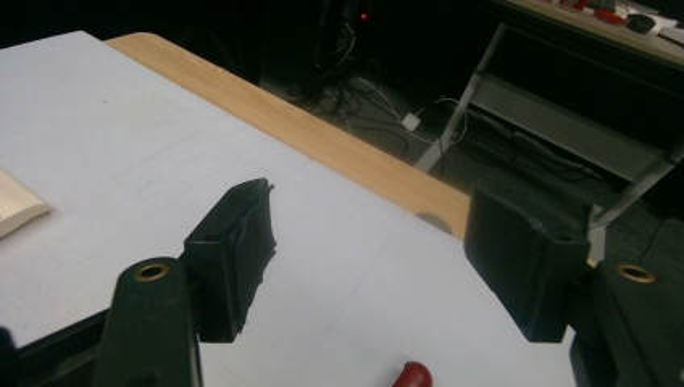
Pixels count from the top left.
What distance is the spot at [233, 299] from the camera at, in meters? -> 0.072 m
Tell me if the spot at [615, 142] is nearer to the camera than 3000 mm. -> Yep
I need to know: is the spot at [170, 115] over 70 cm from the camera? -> Nope
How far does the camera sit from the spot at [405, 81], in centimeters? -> 178.2 cm
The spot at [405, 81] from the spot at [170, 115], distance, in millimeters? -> 1554 mm
